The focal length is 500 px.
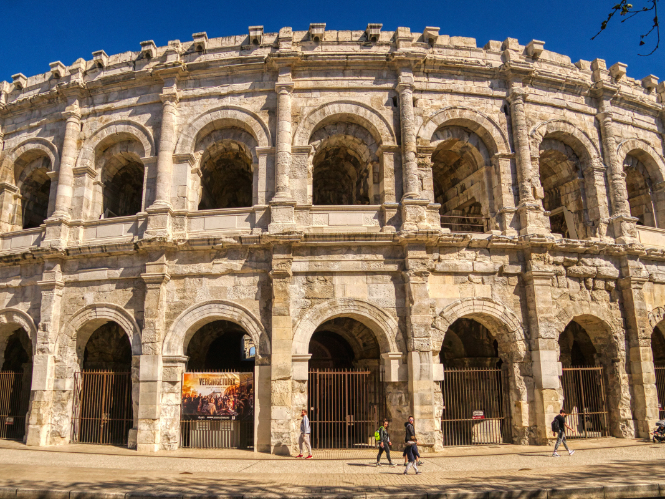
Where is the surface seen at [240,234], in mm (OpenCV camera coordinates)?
(-2235, -372, 12078)

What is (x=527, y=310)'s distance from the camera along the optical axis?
40.6ft

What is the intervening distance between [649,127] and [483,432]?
34.8ft

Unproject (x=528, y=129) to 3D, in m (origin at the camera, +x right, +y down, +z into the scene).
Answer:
(5.32, -3.26, 13.57)

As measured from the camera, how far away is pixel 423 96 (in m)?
13.3

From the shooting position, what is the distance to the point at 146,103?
13617 millimetres

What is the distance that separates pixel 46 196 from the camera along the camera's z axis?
16.3 m

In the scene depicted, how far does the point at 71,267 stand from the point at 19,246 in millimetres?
2156

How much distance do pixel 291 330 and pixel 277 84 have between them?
631 centimetres

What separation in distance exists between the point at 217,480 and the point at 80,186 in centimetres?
922

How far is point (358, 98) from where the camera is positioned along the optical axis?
516 inches

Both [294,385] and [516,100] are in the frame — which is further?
[516,100]

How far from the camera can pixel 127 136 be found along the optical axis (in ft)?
45.2

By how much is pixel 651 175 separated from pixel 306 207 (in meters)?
11.2

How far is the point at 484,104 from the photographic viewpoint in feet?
44.6

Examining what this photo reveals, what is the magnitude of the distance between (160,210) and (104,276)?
2.25m

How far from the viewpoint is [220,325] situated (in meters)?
14.9

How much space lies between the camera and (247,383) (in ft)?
38.0

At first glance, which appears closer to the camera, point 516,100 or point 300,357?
point 300,357

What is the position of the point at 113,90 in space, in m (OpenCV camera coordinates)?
(-6.19, -4.50, 13.97)
